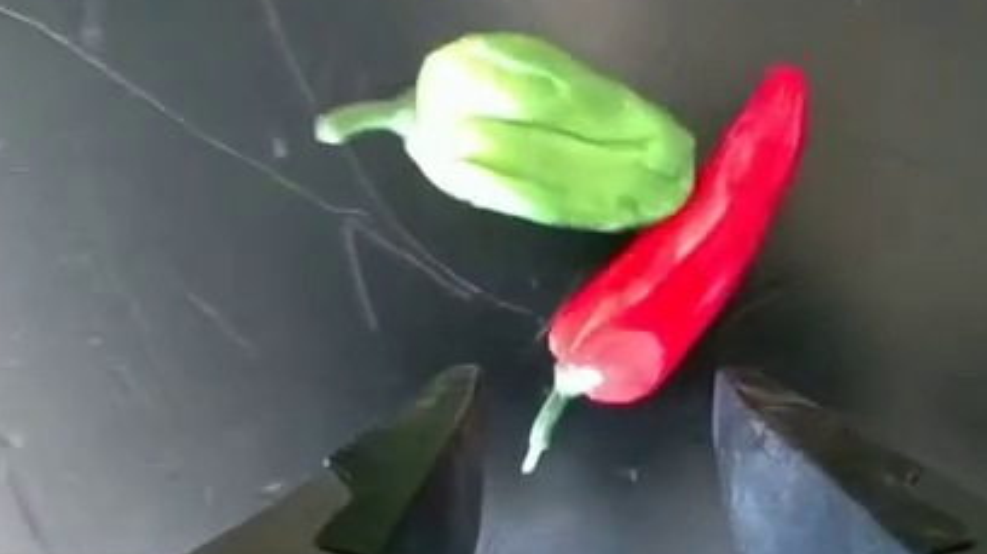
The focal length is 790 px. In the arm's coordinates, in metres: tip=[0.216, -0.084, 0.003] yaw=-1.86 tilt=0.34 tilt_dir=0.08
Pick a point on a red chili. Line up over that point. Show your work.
Red chili: pixel (690, 262)
Spot straight below the gripper: (609, 406)
Gap right in the image ≈ 0.011 m
Gap up in the image ≈ 0.020 m
Image right, in the arm's axes = (cos(yaw), sin(yaw)) = (cos(-1.86), sin(-1.86)) = (-0.285, -0.958)
Image up, in the arm's axes = (-sin(yaw), cos(yaw)) = (0.958, -0.285)
Move = gap right × image right + gap up × image up = 0.011 × (-0.285, -0.958) + 0.020 × (0.958, -0.285) = (0.016, -0.016) m
Target = tip + move = (0.216, -0.084) + (0.016, -0.016) = (0.232, -0.100) m
Length of the move = √(0.016² + (-0.016)²) = 0.023 m
Lined up to begin with (within 0.02 m)? 0.023 ≥ 0.02, so no
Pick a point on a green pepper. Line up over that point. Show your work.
Green pepper: pixel (543, 129)
Spot straight below the gripper: (609, 406)
Gap right in the image ≈ -0.008 m
Gap up in the image ≈ 0.037 m
Image right, in the arm's axes = (cos(yaw), sin(yaw)) = (cos(-1.86), sin(-1.86)) = (-0.285, -0.958)
Image up, in the arm's axes = (-sin(yaw), cos(yaw)) = (0.958, -0.285)
Move = gap right × image right + gap up × image up = -0.008 × (-0.285, -0.958) + 0.037 × (0.958, -0.285) = (0.038, -0.003) m
Target = tip + move = (0.216, -0.084) + (0.038, -0.003) = (0.254, -0.087) m
Length of the move = √(0.038² + (-0.003)²) = 0.038 m
Lined up to begin with (within 0.02 m)? 0.038 ≥ 0.02, so no
